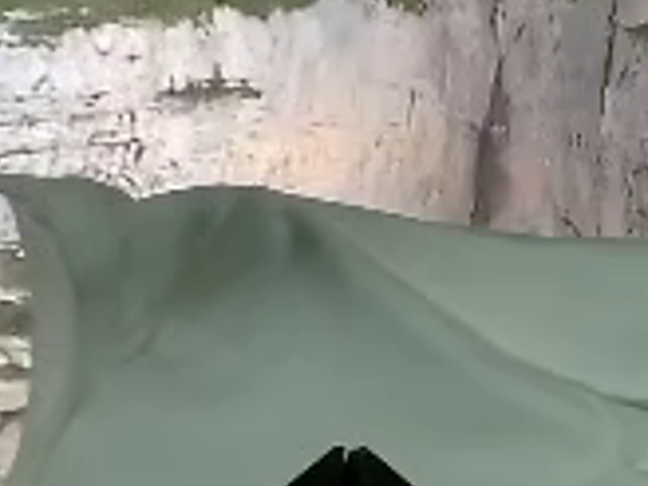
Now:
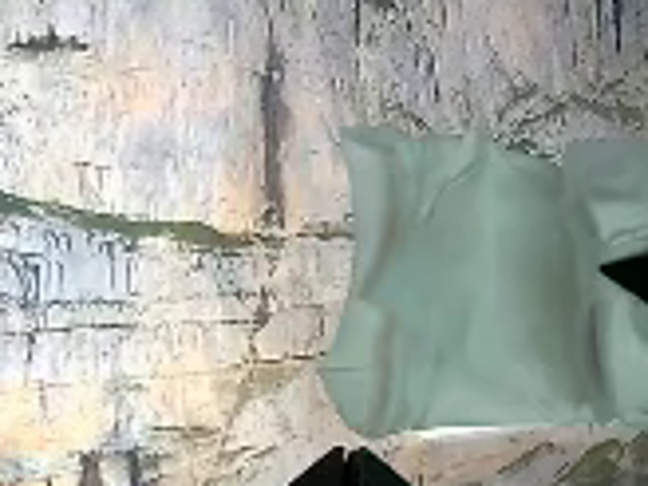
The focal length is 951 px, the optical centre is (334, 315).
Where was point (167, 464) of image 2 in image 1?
out of view
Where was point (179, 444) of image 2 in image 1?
out of view
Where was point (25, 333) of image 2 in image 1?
out of view
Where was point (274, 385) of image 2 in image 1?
out of view
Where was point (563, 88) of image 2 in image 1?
out of view
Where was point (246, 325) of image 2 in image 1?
out of view
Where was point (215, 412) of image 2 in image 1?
out of view
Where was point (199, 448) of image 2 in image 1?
out of view
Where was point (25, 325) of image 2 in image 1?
out of view
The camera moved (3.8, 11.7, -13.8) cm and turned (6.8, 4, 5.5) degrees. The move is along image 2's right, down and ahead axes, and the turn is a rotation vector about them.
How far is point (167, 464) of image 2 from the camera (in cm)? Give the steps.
Same point in image 1: out of view, so can't triangulate
Depth: about 31.1 cm
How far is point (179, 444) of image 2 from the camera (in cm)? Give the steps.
Same point in image 1: out of view, so can't triangulate
Depth: about 31.2 cm
